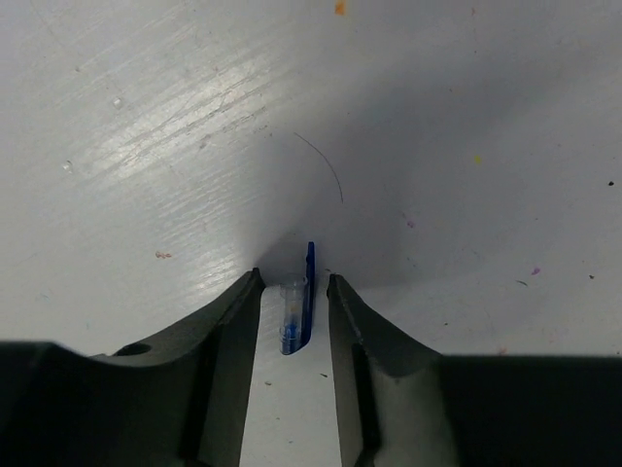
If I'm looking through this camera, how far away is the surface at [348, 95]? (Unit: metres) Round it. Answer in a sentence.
The range from the camera to the surface at [348, 95] is 0.12 m.
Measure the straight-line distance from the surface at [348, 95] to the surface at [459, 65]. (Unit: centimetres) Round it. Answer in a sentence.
The distance from the surface at [348, 95] to the surface at [459, 65] is 4 cm.
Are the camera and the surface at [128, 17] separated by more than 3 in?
yes
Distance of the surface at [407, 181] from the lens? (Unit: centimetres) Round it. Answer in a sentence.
In camera coordinates, the surface at [407, 181] has a depth of 14 cm.
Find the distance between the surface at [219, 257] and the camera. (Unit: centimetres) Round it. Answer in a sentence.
The surface at [219, 257] has a depth from the camera of 15 cm.
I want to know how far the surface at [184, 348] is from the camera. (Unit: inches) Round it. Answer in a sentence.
The surface at [184, 348] sits 3 in from the camera.
